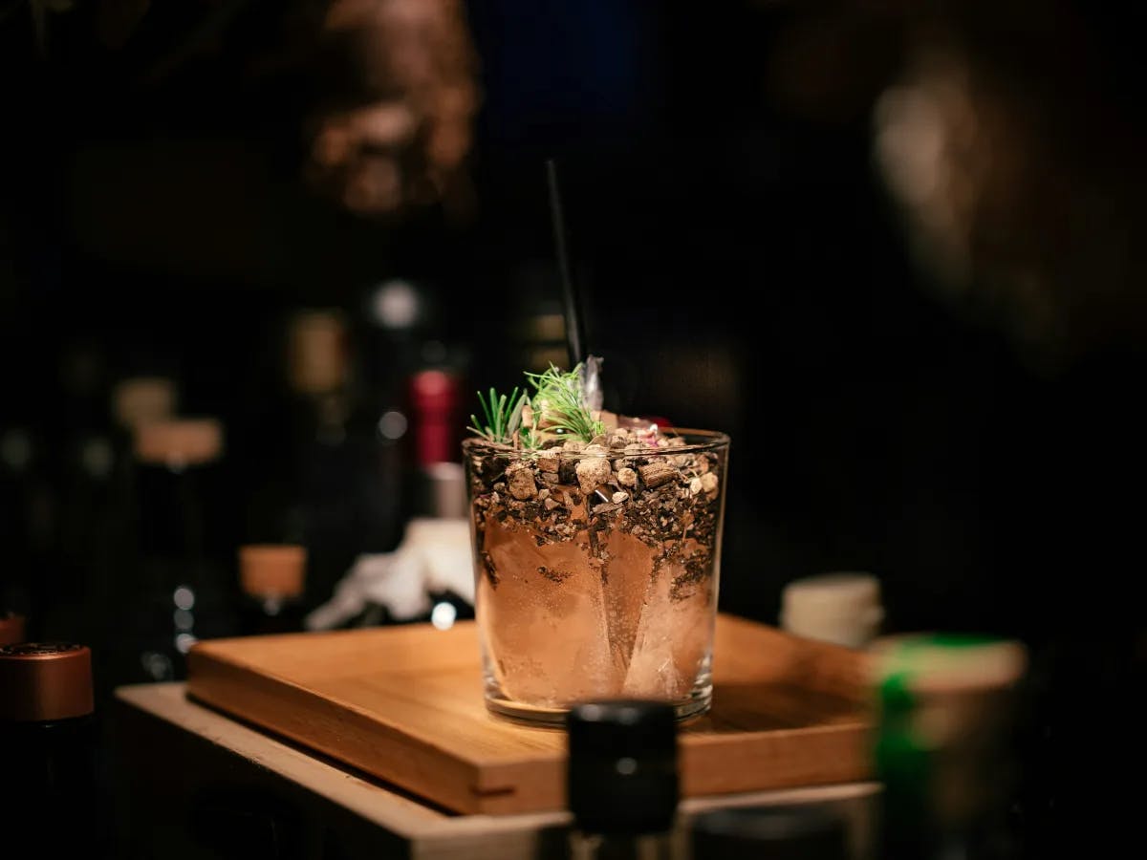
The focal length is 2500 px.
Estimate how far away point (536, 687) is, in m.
0.842
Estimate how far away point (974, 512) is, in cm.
83.0
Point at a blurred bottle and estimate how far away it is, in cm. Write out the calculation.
Position in the image: (313, 453)
Endpoints: (309, 607), (317, 309)
Size in pixels = sqrt((317 - 309)**2 + (607 - 309)**2) = 298 px
Actual size ~ 16.9 cm
Depth = focal length * actual size / size in pixels = 2500 * 16.9 / 298 = 141.8 cm
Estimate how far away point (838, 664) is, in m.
0.895
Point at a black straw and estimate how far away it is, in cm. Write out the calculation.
Position in the image: (564, 273)
Endpoints: (549, 159), (578, 362)
Size in pixels = sqrt((578 - 549)**2 + (362 - 159)**2) = 205 px
Actual size ~ 7.5 cm
Depth = focal length * actual size / size in pixels = 2500 * 7.5 / 205 = 91.5 cm
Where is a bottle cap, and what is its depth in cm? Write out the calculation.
Position in the image: (621, 766)
Endpoints: (618, 699), (625, 832)
Size in pixels = sqrt((625 - 618)**2 + (832 - 699)**2) = 133 px
Actual size ~ 3.9 cm
Depth = focal length * actual size / size in pixels = 2500 * 3.9 / 133 = 73.3 cm
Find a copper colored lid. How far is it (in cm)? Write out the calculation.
Position in the image: (179, 441)
Endpoints: (136, 443), (222, 438)
Size in pixels = sqrt((222 - 136)**2 + (443 - 438)**2) = 86 px
Actual size ~ 4.3 cm
Depth = focal length * actual size / size in pixels = 2500 * 4.3 / 86 = 125.0 cm
